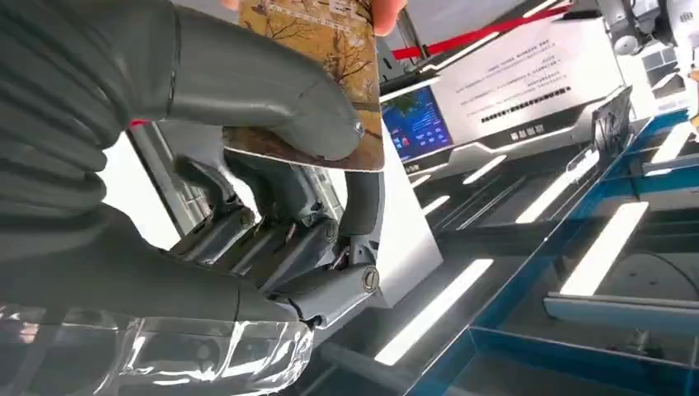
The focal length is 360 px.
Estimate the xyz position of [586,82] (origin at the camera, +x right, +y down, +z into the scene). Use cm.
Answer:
(378.4, -188.6, 565.3)

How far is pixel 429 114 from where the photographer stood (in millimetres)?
6061

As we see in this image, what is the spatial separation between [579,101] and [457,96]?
6.314ft

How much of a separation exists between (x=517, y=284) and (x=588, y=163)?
226.2 cm

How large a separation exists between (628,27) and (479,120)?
5.065 metres

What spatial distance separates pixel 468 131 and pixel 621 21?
5.095 meters

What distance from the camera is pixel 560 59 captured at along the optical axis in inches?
225.38

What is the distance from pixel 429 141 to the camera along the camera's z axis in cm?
614.8

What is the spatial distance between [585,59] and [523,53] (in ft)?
3.057

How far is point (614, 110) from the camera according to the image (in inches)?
160.75

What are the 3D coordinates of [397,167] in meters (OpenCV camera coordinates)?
(0.501, -0.345, 3.758)

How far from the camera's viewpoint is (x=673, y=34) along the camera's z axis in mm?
1343

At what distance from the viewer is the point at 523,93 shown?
19.719 ft

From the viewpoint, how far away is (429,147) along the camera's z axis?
616.8cm

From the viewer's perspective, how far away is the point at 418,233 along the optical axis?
3673 millimetres

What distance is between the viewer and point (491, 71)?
6104 millimetres

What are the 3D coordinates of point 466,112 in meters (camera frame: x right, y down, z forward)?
(2.091, -1.576, 6.368)
